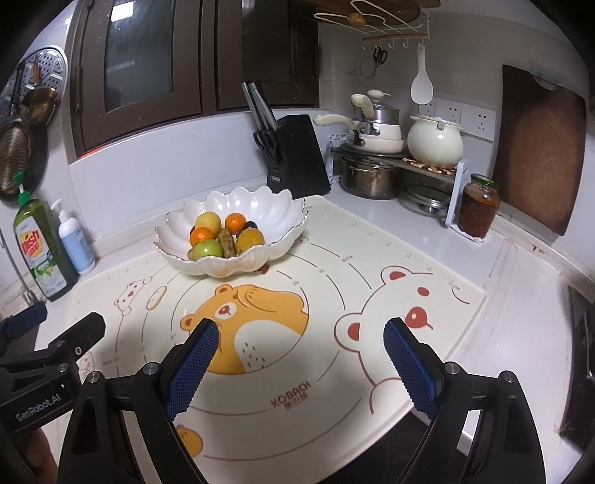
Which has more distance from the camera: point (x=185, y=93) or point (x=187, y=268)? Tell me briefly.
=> I think point (x=185, y=93).
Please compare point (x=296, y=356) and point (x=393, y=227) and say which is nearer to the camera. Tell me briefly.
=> Point (x=296, y=356) is closer.
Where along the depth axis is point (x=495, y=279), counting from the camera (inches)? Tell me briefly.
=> Roughly 12.9 in from the viewpoint.
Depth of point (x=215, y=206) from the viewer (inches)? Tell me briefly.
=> Around 19.2 in.
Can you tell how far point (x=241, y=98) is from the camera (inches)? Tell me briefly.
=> Point (x=241, y=98) sits about 20.6 in away.
